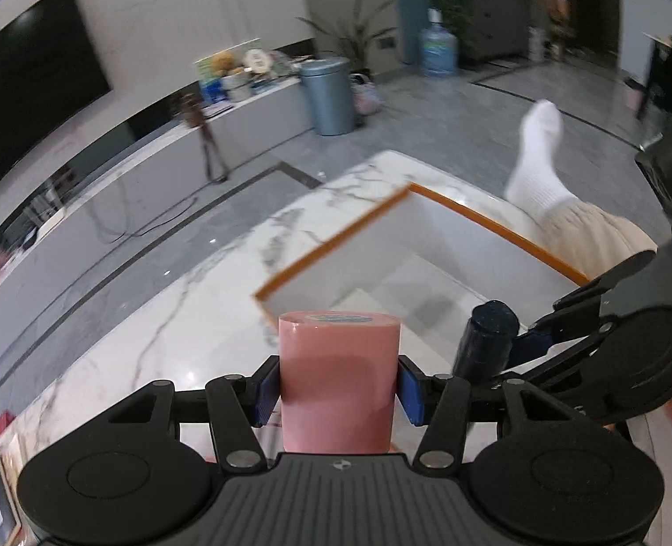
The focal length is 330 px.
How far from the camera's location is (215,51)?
138.5 cm

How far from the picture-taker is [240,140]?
1.551 meters

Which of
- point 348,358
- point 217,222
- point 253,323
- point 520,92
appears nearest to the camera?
point 348,358

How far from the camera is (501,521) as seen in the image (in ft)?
0.124

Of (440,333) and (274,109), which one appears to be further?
(274,109)

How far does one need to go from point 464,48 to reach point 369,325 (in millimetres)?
2882

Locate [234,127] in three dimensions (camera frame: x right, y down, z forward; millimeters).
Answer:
(-511, -736, 1491)

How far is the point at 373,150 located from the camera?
1.485 meters

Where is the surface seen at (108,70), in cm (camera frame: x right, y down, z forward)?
(-111.0, -99.9, 108.2)

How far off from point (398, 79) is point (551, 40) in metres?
2.492

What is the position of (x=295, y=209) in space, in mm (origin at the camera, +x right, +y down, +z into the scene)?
(-69, -109, 551)

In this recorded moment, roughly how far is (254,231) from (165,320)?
20.5 cm

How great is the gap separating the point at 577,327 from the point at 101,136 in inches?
75.23

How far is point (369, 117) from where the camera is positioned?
5.743ft

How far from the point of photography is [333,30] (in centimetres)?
163.4

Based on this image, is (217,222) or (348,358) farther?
(217,222)

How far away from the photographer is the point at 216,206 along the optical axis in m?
1.423

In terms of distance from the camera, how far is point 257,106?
150.1 centimetres

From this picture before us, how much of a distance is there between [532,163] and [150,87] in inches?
67.57

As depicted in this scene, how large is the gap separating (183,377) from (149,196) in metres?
1.351

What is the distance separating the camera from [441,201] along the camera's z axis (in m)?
0.332

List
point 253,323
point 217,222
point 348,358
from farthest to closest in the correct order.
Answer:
point 217,222 > point 253,323 > point 348,358

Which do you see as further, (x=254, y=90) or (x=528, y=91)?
(x=528, y=91)
